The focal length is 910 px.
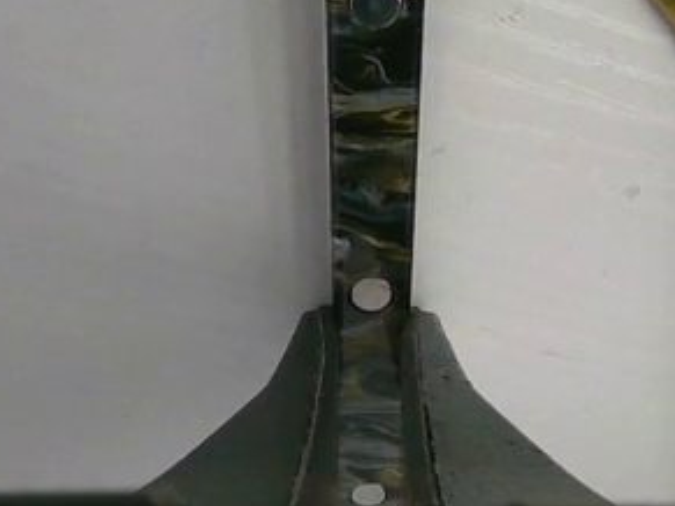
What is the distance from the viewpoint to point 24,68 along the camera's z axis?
120 millimetres

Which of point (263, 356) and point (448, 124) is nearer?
point (448, 124)

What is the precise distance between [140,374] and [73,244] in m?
0.027

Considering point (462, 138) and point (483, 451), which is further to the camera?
point (462, 138)

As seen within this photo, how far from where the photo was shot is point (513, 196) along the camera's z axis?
0.138m

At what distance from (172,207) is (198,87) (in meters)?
0.020

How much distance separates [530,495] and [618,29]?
0.073m

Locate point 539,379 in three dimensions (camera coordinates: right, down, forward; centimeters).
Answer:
(3.6, 2.2, 16.2)

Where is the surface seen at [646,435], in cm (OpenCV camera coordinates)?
(5.9, 3.5, 17.3)

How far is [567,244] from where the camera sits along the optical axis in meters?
0.145

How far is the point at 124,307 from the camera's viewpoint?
14.4cm

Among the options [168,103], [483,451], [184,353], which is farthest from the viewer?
[184,353]

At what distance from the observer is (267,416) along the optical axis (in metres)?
0.100

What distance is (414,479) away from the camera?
3.27 inches

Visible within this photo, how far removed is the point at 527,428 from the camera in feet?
0.553

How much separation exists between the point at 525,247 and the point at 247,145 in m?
0.047

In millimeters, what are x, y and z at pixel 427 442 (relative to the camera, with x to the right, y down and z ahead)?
(9, 19, 91)

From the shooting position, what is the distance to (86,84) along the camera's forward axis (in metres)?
0.122

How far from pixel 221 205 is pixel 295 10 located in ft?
0.104

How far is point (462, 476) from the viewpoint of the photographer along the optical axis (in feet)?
0.267

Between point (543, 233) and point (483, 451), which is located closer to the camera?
point (483, 451)

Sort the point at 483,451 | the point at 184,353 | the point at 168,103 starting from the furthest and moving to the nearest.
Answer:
1. the point at 184,353
2. the point at 168,103
3. the point at 483,451

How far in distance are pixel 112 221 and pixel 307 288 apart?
0.104 ft
